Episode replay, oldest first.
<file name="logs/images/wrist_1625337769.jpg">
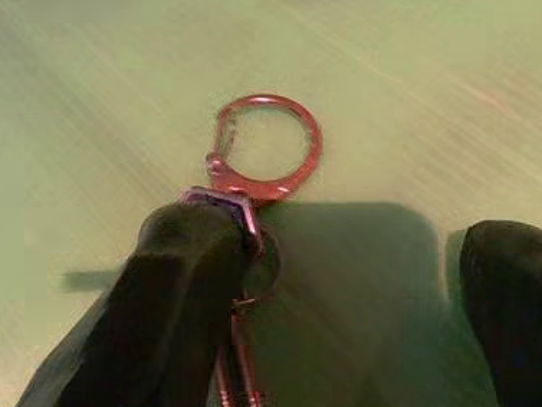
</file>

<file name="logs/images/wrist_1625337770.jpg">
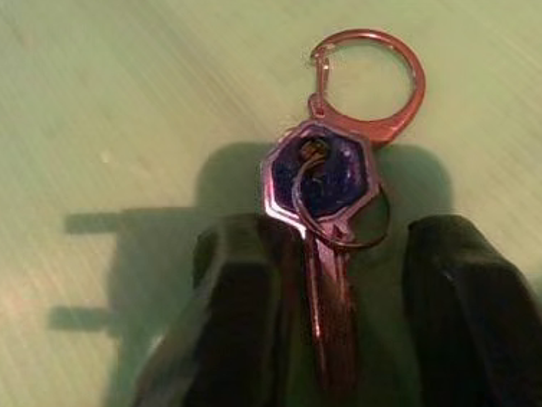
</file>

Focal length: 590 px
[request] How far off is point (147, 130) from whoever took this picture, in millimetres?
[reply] Roughly 114 millimetres from the viewpoint.
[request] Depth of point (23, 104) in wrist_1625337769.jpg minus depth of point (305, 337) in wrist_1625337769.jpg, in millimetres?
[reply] I'd say 33 millimetres.
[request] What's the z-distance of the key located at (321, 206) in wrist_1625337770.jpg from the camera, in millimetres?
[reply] The key located at (321, 206) in wrist_1625337770.jpg sits about 109 millimetres away.
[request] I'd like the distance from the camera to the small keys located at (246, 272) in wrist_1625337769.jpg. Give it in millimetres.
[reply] Roughly 111 millimetres from the viewpoint.
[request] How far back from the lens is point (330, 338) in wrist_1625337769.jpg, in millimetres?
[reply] 103 millimetres.
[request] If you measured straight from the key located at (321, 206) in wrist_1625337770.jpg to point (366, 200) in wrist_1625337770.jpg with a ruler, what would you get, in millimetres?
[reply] Looks like 9 millimetres.
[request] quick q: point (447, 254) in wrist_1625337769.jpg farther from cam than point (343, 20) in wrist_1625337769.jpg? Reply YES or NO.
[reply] NO.
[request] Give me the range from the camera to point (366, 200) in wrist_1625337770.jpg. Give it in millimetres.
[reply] Depth: 108 millimetres.
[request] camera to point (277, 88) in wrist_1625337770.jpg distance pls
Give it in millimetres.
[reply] Depth: 113 millimetres.
